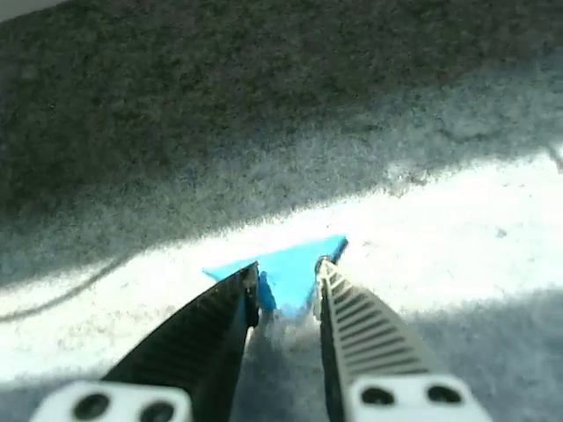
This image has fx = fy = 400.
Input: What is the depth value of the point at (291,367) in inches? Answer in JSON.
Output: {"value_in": 4.9}
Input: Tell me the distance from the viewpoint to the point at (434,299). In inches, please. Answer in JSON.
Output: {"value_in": 4.9}
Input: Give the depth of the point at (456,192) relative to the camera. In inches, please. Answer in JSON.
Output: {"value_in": 5.2}
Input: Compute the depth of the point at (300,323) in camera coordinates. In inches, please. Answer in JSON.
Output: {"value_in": 5.0}
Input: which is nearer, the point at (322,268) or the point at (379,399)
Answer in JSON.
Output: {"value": "point at (379,399)"}
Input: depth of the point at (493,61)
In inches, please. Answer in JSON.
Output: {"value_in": 5.6}
